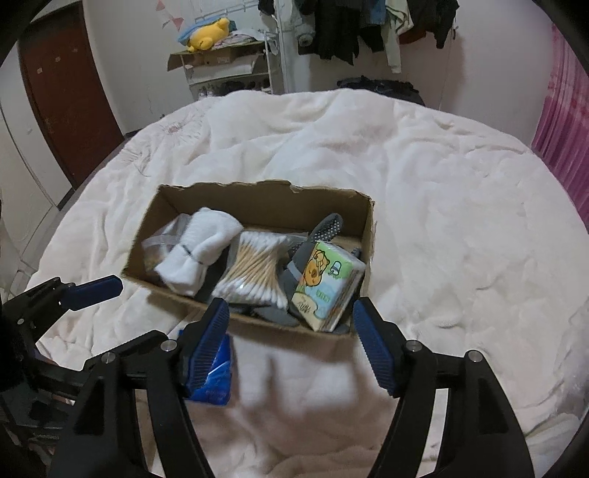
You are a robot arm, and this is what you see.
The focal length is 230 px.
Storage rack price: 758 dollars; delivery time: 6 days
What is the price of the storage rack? 758 dollars
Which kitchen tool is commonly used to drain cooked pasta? A colander
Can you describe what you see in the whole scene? An open cardboard box holding cotton swabs, a white cloth, something grey and a small pack with a cartoon animal sits on a rumpled white blanket, with a blue packet close by. Black gripper arms with blue pads reach in from the bottom and left. Behind, there are hanging clothes, a yellow toy on a cluttered shelf, a dark door and a pink curtain.
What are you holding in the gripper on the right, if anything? Nothing is clearly held; its pads are by the box
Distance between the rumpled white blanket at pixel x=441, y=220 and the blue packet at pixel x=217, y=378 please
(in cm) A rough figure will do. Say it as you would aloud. Thirty-four centimetres.
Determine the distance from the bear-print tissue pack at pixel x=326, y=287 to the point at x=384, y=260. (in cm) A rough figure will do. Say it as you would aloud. Eleven centimetres.
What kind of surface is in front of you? It is a bed-like surface covered with a rumpled white blanket.
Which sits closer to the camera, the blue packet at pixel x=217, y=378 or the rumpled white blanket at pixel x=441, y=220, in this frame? The blue packet.
